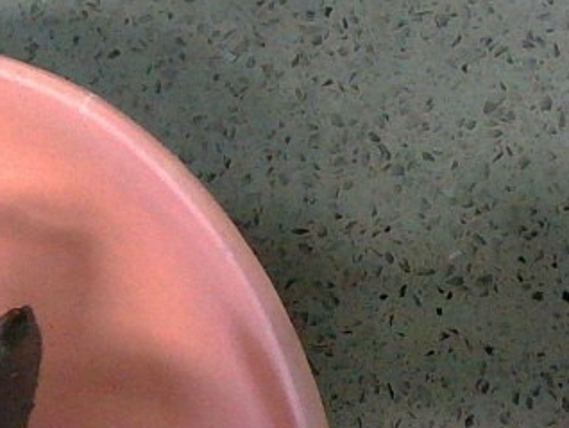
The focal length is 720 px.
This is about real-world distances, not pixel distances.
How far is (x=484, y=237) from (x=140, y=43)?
3.39 inches

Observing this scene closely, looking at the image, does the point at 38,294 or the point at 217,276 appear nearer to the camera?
the point at 217,276

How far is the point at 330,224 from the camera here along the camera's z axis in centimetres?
14.8

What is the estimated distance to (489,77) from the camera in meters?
0.154

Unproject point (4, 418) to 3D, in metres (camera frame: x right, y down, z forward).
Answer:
(-0.034, 0.025, 0.087)

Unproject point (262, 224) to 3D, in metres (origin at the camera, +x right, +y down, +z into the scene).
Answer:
(-0.005, 0.002, 0.149)

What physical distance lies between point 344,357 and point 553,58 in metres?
0.078

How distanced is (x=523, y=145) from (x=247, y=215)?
2.32 inches

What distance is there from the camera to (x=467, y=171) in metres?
0.149

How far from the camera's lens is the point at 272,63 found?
157mm

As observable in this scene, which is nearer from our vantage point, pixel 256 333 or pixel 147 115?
pixel 256 333

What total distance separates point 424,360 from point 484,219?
31 millimetres

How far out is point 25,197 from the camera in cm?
12.9

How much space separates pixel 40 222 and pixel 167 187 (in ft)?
0.170

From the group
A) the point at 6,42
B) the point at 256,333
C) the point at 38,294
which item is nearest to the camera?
the point at 256,333

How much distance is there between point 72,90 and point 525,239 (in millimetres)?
95

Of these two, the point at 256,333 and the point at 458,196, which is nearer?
the point at 256,333

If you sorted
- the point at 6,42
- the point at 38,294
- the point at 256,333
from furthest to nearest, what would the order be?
the point at 6,42
the point at 38,294
the point at 256,333

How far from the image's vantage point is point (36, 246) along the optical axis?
0.448 feet

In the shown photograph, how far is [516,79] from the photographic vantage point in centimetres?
15.4

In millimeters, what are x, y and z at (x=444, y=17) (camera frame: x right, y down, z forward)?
(35, -44, 158)

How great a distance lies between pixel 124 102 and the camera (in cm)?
15.7

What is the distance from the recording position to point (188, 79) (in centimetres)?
15.8
